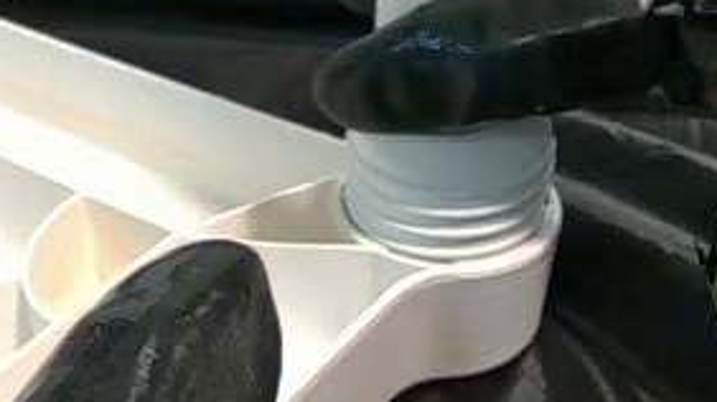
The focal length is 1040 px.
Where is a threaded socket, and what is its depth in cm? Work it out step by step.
Pixel: (451, 204)
Opposite edges: (344, 202), (549, 185)
Size in the image = sqrt((549 - 344)^2 + (202 - 185)^2) = 206 px
True size: about 4.5 cm
Depth = focal length * true size / size in the image = 1040 * 4.5 / 206 = 22.7 cm
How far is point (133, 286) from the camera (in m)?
0.087
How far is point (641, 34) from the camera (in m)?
0.190
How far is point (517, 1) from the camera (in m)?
0.193
